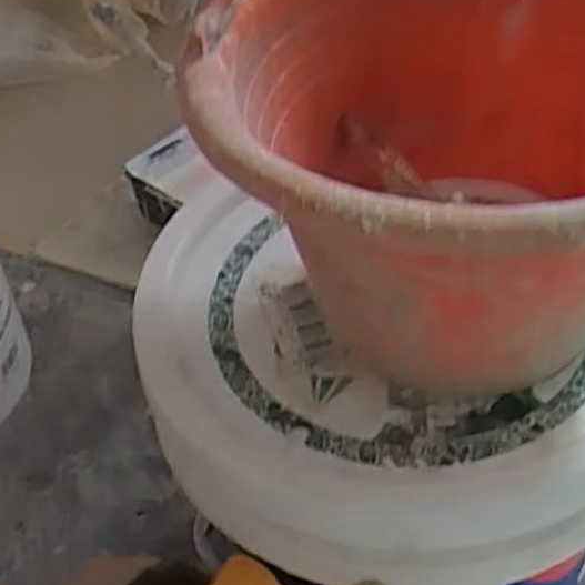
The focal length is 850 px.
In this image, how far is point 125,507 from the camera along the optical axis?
2.604 feet

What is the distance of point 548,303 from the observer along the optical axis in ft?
1.169

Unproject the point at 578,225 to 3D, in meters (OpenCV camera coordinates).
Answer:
(0.096, -0.022, 0.280)

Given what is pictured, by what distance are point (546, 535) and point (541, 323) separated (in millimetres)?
101

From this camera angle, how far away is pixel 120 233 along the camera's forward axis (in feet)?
3.527

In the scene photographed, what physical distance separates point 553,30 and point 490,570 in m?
0.290

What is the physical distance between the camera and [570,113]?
1.631 ft

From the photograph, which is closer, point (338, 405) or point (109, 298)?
point (338, 405)

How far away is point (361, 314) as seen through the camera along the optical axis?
40.4cm

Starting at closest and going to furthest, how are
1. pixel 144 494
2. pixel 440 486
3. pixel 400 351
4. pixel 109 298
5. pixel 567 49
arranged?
pixel 440 486 → pixel 400 351 → pixel 567 49 → pixel 144 494 → pixel 109 298

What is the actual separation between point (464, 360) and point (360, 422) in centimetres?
6.2

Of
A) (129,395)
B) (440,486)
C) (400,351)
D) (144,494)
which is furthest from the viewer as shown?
(129,395)

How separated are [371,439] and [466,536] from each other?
7.0 centimetres

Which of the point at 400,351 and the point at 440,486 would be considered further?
the point at 400,351

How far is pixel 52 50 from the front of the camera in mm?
1457

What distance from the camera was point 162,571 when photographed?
52.7 cm

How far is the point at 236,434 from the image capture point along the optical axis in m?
0.423

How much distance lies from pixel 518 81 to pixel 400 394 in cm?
19.8

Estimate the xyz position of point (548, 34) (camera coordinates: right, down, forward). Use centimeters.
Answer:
(14.2, -14.3, 46.8)

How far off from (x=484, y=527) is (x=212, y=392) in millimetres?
157

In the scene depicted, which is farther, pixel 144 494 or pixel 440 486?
pixel 144 494

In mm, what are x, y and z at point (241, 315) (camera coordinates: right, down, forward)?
(-29, 13, 490)

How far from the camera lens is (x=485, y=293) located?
1.124 ft
